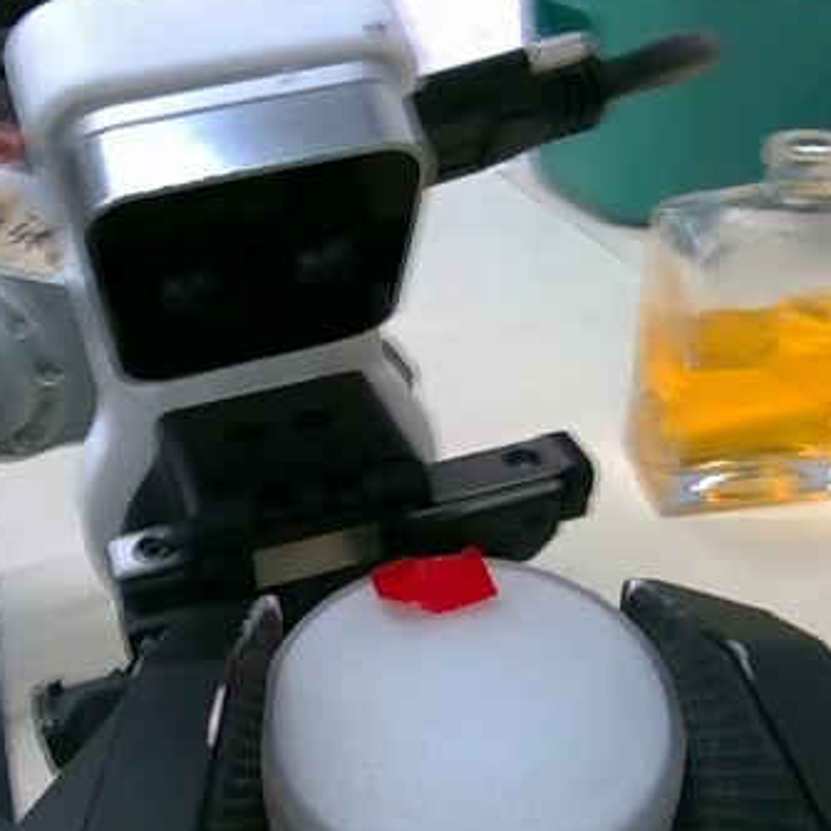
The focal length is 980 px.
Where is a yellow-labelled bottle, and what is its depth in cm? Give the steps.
Location: (785, 288)
Endpoints: (764, 503), (805, 133)
Size in pixels = √((805 - 764)² + (503 - 133)²) = 372 px
True size ≈ 14.3 cm
Depth = focal length · true size / size in pixels = 980 · 14.3 / 372 = 37.7 cm
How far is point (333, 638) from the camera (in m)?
0.092
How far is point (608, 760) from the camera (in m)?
0.079
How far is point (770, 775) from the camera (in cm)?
6.7
